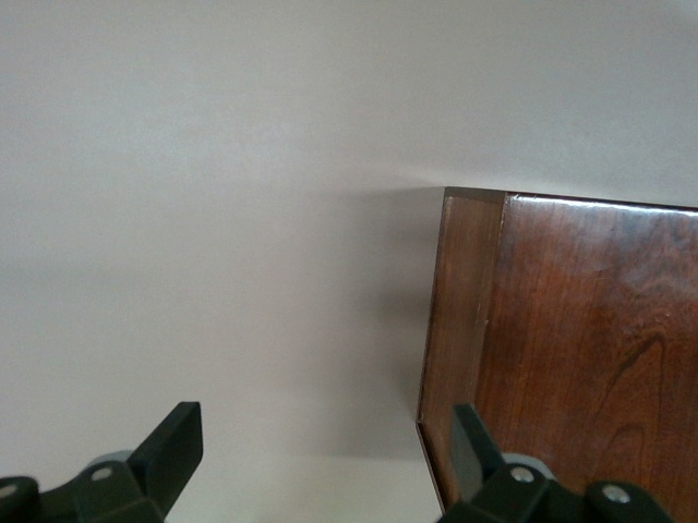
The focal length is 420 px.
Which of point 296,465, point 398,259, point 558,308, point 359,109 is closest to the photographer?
point 558,308

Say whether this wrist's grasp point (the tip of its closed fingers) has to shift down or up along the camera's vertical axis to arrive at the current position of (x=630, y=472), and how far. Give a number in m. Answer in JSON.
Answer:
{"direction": "down", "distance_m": 0.136}

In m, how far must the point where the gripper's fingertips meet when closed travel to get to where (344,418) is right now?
0.480

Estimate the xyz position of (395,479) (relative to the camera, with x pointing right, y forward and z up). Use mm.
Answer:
(65, 640, -326)

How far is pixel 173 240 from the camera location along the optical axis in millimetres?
558

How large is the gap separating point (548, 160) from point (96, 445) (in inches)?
29.59

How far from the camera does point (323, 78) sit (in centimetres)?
52.2

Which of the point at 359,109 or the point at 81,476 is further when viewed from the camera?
the point at 359,109

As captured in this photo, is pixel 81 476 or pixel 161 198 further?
pixel 161 198

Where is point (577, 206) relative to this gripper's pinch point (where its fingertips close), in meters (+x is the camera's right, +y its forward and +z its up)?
(0.197, 0.185, 0.112)

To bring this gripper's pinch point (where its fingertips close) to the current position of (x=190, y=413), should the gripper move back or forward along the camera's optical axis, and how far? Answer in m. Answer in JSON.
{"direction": "back", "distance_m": 0.024}

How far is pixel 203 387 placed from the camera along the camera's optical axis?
1.974 feet

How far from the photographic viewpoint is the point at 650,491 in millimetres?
407

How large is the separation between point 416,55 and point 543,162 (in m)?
0.215

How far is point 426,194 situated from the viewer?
554 mm

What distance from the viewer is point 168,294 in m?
0.573

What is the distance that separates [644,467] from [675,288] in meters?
0.178

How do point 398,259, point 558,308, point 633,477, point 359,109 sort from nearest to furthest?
point 558,308 < point 633,477 < point 359,109 < point 398,259

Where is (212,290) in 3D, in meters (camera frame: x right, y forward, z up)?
(-0.191, 0.573, -0.033)

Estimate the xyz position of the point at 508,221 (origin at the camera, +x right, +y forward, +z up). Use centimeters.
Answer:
(13.0, 35.1, 3.7)

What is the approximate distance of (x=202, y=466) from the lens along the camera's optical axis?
627mm

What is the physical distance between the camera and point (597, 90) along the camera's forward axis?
1.750 feet

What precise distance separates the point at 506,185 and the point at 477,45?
17.8 centimetres

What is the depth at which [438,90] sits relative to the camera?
0.529 m

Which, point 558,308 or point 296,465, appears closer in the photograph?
point 558,308

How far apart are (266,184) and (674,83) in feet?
1.759

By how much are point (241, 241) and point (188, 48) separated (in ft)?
0.801
